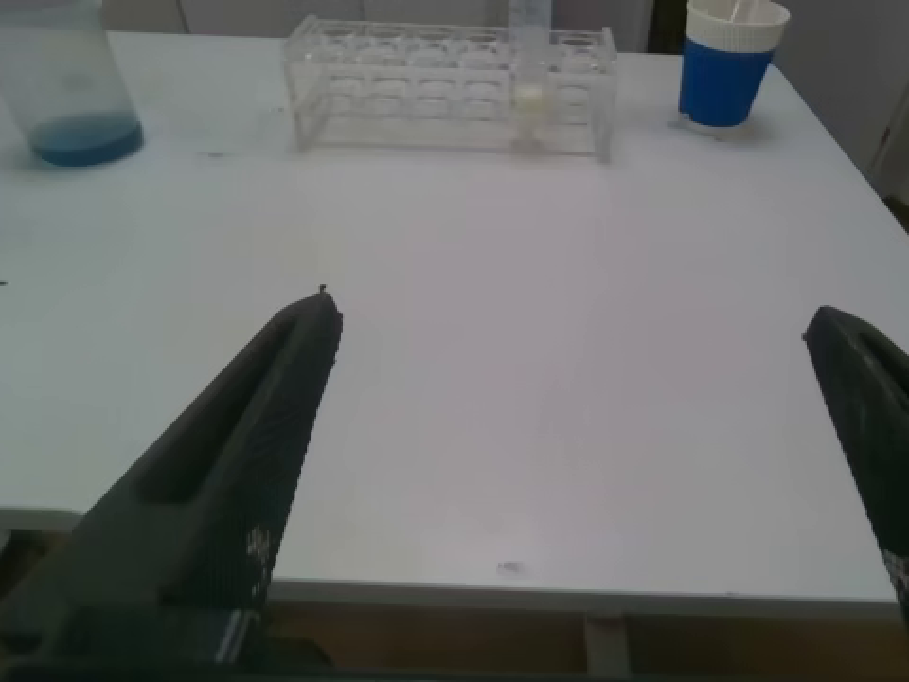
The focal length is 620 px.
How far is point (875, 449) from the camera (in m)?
0.099
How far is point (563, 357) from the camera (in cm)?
32.0
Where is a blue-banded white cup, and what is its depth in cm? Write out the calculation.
Position in the image: (735, 31)
Opposite edges: (685, 60), (766, 66)
Size in pixels = √((766 - 685)² + (66 - 60)²) = 81 px
Actual size ≈ 6.2 cm
Distance from the camera = focal length · actual size / size in pixels = 620 · 6.2 / 81 = 47.5 cm
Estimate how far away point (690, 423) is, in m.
0.291
